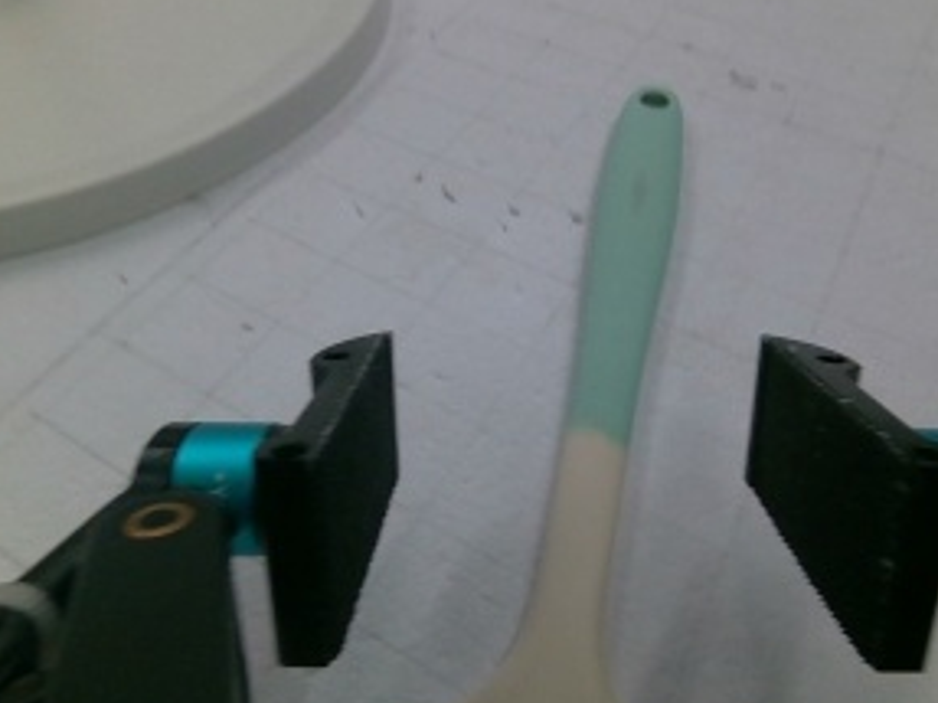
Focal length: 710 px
> Find the true width of the pale mint-green plastic utensil handle. In mm, please.
About 16 mm
